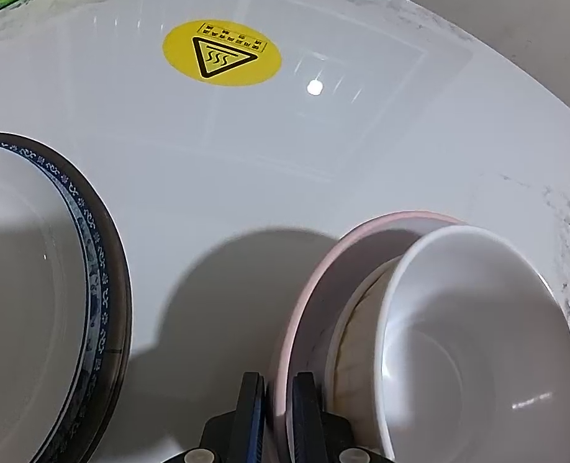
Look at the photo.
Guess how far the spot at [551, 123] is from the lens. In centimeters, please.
It's about 48.7 cm away.
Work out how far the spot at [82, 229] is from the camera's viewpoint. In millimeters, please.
Approximately 154 mm.
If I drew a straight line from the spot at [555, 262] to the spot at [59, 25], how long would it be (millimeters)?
Best guess: 509 mm.
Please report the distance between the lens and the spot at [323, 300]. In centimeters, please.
I'd say 12.5 cm.
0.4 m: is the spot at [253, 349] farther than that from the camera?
No
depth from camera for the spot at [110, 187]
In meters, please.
The camera is 0.200 m from the spot at [110, 187].
